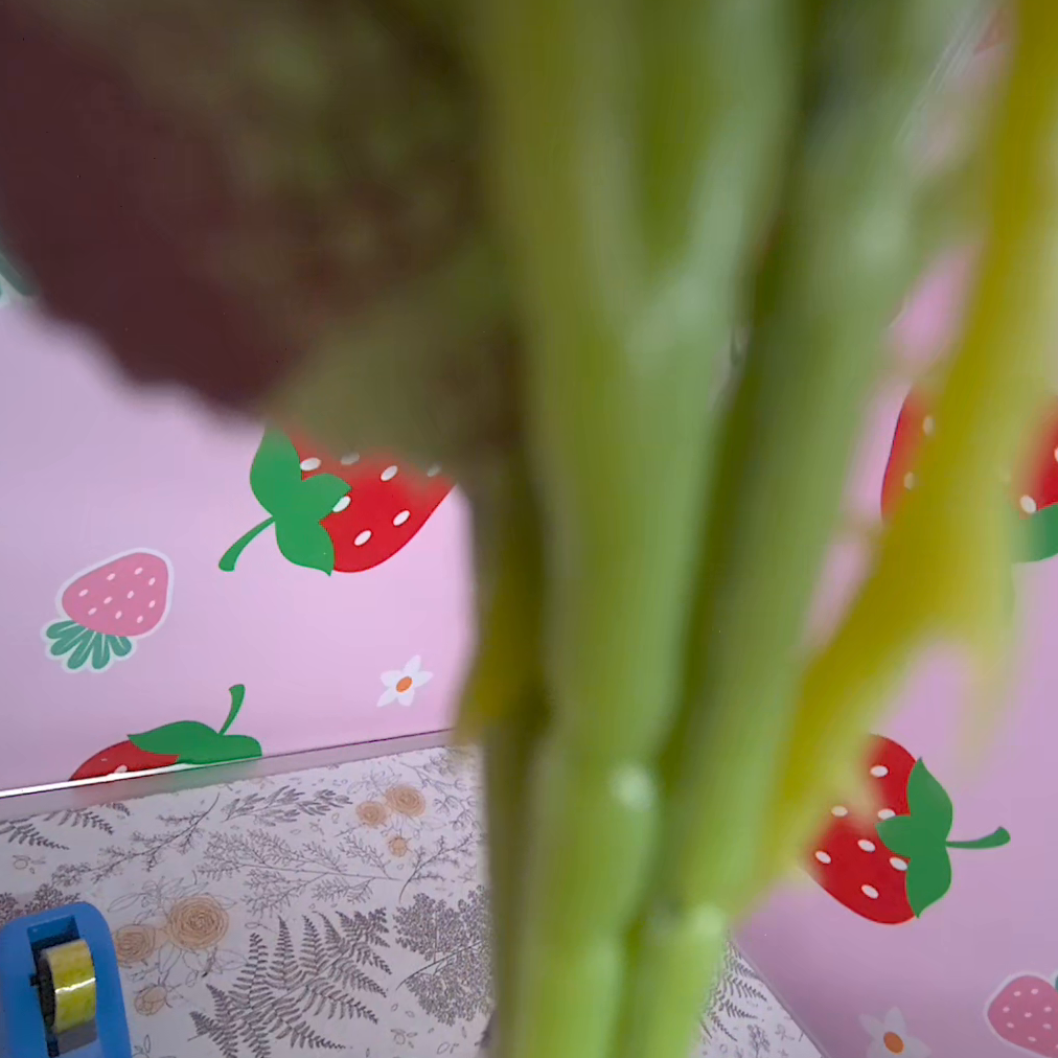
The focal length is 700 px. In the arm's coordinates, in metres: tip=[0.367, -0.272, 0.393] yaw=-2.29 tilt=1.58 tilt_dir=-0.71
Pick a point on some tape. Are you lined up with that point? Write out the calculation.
Tape: pixel (64, 962)
Spot straight below the gripper: (553, 1024)
Error right in the picture ≈ -0.141 m
Error up in the picture ≈ 0.198 m
Picture right, in the arm's axes = (cos(yaw), sin(yaw)) = (cos(-2.29), sin(-2.29)) = (-0.659, -0.752)
Picture up, in the arm's axes = (-sin(yaw), cos(yaw)) = (0.752, -0.659)
Move = error right * picture right + error up * picture up = -0.141 * (-0.659, -0.752) + 0.198 * (0.752, -0.659) = (0.242, -0.024) m
Goal = tip + move = (0.367, -0.272) + (0.242, -0.024) = (0.609, -0.296) m
Distance to move = sqrt(0.242^2 + (-0.024)^2) = 0.243 m
Lined up (within 0.02 m)? 0.243 >= 0.02, so no
